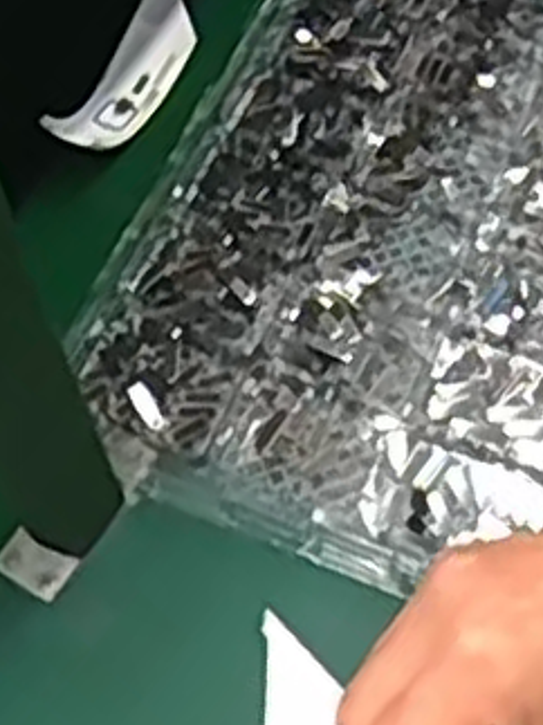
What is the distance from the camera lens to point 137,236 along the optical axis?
801 millimetres

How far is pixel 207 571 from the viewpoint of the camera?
0.718 m

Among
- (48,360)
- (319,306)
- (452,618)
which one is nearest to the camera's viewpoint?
(452,618)

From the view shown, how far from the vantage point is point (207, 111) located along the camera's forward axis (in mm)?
837

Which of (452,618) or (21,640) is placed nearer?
(452,618)

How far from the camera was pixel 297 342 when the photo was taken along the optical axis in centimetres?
76.6

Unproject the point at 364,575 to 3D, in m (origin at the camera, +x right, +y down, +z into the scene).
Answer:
(0.050, 0.112, 0.704)

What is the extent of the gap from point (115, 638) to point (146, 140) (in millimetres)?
344

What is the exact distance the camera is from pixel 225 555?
71.8 centimetres

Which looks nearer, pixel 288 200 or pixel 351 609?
pixel 351 609

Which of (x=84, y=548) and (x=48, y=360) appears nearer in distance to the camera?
(x=48, y=360)

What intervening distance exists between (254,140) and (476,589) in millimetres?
525

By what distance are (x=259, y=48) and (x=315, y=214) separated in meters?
0.137

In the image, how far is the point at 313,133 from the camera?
83.6cm

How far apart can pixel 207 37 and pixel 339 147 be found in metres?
0.147

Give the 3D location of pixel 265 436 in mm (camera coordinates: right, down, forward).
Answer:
(-3, 41, 742)

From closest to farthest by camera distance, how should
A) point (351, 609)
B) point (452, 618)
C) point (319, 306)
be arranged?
1. point (452, 618)
2. point (351, 609)
3. point (319, 306)

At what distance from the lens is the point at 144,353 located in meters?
0.759

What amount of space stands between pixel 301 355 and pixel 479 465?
12.0 centimetres

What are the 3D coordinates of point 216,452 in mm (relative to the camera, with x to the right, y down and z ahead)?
(-30, 49, 736)

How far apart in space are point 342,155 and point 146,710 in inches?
14.01

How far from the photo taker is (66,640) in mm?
712

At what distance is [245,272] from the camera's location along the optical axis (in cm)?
79.2
